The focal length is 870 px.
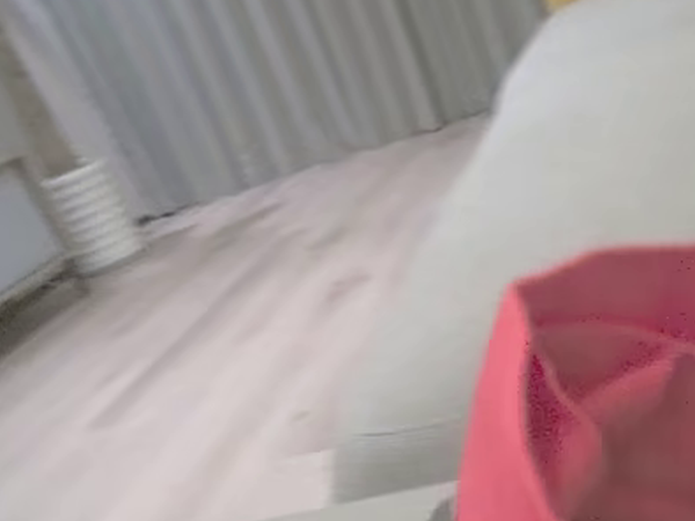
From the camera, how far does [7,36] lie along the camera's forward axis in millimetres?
3580

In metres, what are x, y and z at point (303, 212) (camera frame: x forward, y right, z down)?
(3.144, -0.141, -0.155)

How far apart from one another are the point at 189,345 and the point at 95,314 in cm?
81.5

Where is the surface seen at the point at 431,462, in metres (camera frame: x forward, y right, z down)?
(0.510, 0.049, 0.119)

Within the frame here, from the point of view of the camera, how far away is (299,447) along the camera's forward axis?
4.496ft

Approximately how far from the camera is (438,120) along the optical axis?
376.6cm

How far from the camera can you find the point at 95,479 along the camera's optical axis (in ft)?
5.201

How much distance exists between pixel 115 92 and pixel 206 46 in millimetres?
465

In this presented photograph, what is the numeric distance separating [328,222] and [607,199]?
2193 millimetres

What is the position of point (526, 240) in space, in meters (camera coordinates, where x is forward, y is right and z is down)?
(0.668, 0.136, -0.016)

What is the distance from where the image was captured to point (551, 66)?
5.014ft

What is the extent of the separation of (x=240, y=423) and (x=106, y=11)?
280.9 centimetres

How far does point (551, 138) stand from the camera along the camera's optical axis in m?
0.962

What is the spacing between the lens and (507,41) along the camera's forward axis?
3.592 meters

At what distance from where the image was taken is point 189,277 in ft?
9.340

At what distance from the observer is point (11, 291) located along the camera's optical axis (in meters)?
2.914

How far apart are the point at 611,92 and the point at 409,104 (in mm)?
2753
